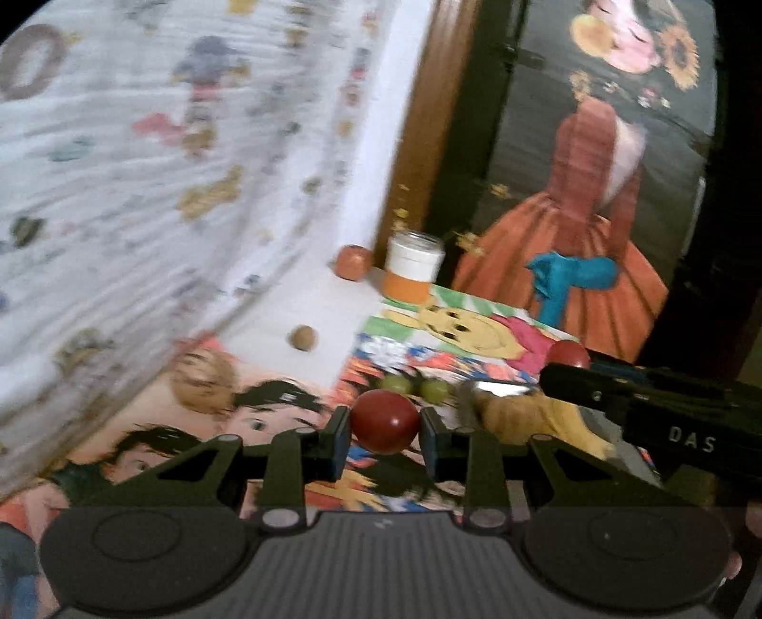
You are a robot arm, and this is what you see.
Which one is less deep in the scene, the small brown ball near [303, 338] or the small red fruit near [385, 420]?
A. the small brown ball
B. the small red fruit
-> B.
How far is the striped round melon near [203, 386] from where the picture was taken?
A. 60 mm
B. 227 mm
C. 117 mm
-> B.
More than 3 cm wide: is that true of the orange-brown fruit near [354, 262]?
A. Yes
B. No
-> A.
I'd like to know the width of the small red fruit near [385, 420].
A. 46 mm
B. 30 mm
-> B.
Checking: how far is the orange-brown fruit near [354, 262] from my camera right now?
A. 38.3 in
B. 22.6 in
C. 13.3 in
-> B.
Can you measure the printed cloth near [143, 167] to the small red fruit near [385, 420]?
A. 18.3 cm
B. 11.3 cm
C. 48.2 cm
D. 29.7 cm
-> A.
